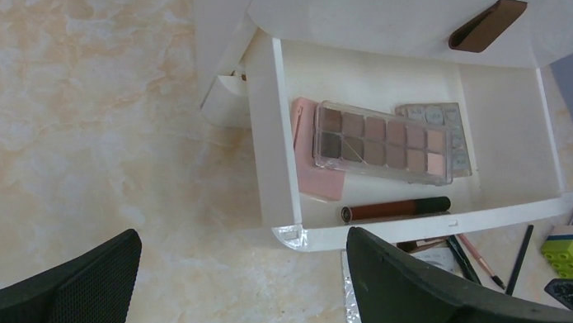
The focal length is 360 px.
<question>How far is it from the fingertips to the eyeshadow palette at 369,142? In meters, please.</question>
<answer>The eyeshadow palette at 369,142 is 0.184 meters away.</answer>
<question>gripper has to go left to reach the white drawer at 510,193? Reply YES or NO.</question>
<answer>NO.</answer>
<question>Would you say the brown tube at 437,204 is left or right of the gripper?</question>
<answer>The answer is right.</answer>
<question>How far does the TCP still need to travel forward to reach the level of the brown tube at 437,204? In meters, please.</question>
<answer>Approx. 0.109 meters.</answer>
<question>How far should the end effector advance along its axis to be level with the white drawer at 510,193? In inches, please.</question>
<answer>Roughly 4.8 inches ahead of the tips.</answer>
